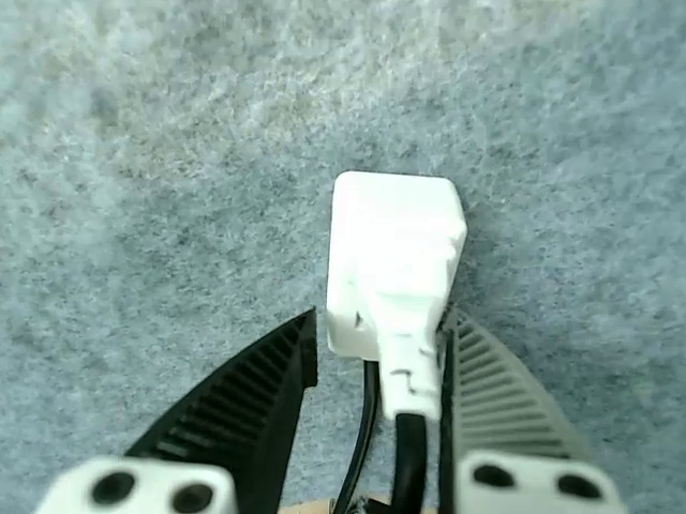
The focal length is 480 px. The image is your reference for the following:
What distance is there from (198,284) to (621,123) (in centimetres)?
11.3

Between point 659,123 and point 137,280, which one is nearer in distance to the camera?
point 659,123

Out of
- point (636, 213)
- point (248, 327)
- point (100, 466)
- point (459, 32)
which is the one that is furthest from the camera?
point (248, 327)

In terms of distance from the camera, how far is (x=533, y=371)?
0.495ft

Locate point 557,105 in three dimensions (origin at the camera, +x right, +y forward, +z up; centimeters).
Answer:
(4.6, 10.5, 3.3)

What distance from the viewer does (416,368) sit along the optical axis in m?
0.101

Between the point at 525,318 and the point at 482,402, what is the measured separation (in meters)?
0.055

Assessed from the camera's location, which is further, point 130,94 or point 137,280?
point 137,280

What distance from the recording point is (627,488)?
0.598ft

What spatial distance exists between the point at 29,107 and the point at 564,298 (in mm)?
143

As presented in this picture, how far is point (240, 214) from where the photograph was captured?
125 millimetres

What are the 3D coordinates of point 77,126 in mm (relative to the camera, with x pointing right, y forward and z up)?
(-62, 113, 30)

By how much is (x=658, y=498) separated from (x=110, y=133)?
0.225 metres

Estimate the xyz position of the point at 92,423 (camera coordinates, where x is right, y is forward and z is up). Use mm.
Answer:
(-92, 177, -61)

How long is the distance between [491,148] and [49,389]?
16.3 cm

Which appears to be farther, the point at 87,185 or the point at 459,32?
the point at 87,185

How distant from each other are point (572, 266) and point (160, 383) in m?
0.133

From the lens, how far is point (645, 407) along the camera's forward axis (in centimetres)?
15.7

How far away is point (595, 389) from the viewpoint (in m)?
0.153

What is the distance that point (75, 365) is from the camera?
161 mm

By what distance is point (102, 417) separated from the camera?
17.5cm

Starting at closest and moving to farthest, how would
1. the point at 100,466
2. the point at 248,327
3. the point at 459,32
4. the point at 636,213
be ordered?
the point at 100,466
the point at 459,32
the point at 636,213
the point at 248,327

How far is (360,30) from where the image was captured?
9.9 centimetres
